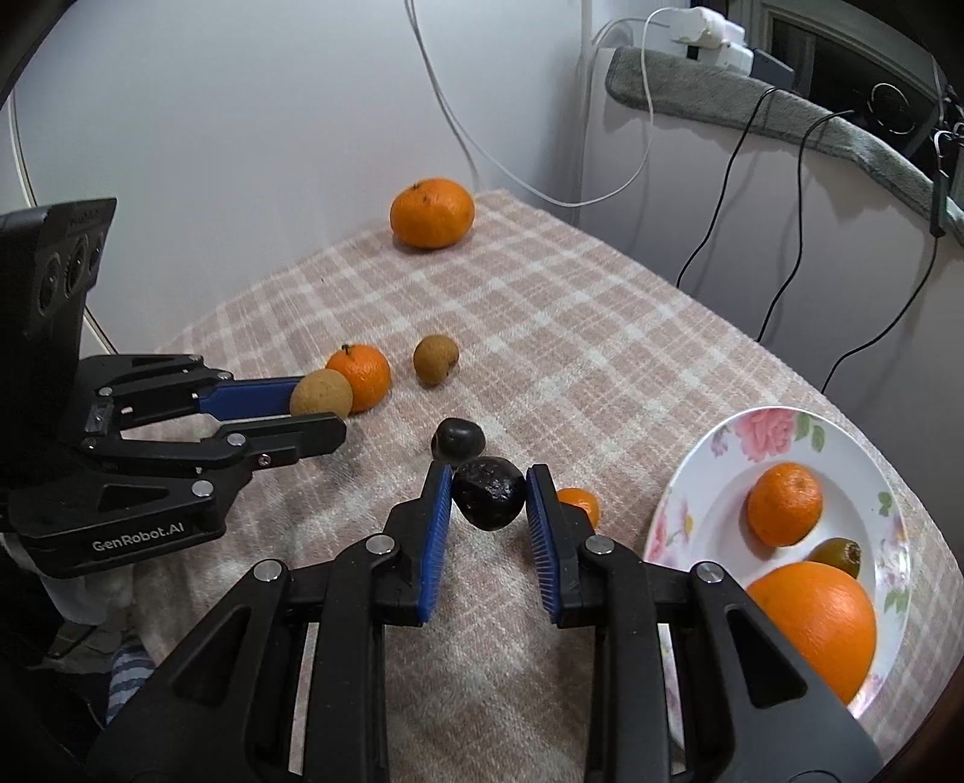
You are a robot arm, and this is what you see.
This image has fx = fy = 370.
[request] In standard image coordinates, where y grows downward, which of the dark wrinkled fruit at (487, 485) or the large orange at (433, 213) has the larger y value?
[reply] the dark wrinkled fruit
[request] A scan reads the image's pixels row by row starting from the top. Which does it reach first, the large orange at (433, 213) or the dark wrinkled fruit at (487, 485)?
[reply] the large orange
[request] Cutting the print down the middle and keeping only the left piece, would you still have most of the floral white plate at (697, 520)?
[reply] no
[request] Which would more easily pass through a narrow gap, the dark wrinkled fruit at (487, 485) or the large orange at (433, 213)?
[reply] the dark wrinkled fruit
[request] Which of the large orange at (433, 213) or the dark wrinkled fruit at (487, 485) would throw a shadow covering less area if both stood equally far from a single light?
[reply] the dark wrinkled fruit
